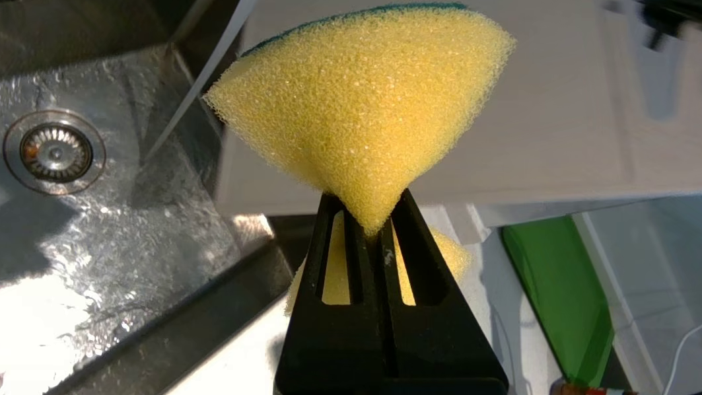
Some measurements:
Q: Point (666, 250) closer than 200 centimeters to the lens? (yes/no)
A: Yes.
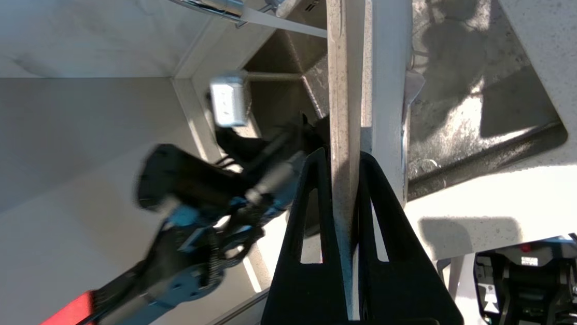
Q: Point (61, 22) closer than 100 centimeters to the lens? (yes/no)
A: Yes.
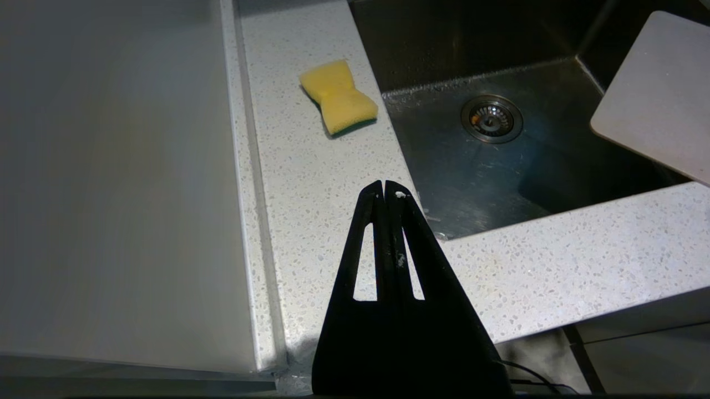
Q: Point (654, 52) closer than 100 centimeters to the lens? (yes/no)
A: Yes.
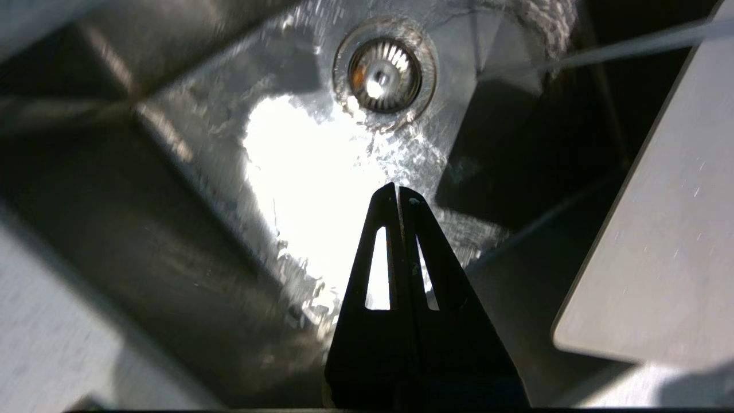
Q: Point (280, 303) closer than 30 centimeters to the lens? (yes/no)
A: No.
